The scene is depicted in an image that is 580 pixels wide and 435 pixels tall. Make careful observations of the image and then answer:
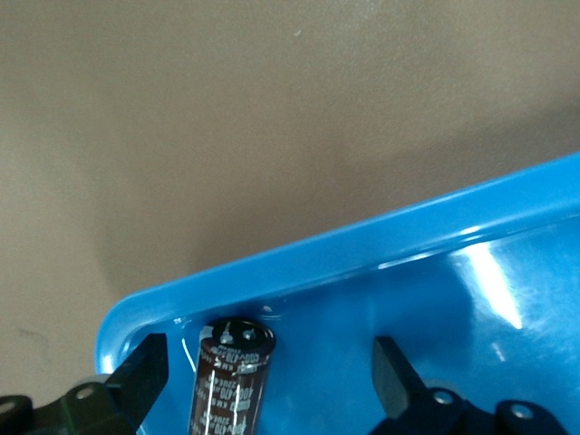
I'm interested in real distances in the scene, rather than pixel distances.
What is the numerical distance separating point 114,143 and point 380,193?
0.391 ft

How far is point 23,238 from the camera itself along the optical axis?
0.182 m

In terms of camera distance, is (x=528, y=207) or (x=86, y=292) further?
(x=86, y=292)

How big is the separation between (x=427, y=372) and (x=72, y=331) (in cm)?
17.7

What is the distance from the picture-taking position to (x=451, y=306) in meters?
0.131

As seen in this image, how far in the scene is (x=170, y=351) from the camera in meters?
0.155

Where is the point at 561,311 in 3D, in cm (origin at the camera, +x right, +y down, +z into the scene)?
(9.4, 3.1, 12.1)

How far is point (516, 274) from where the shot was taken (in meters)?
0.123

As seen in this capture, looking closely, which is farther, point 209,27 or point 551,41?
point 209,27

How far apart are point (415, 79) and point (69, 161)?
0.157 metres

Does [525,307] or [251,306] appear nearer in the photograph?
[525,307]

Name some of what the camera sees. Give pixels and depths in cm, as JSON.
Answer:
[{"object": "dark brown capacitor", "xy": [231, 381], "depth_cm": 12.8}]

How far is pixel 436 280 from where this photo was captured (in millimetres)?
130

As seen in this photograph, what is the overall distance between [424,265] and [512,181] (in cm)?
4.8

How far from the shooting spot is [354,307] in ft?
0.460

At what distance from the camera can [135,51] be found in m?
0.148

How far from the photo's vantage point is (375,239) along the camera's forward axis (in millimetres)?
104

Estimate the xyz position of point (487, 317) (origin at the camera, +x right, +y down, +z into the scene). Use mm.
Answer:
(71, 35, 128)
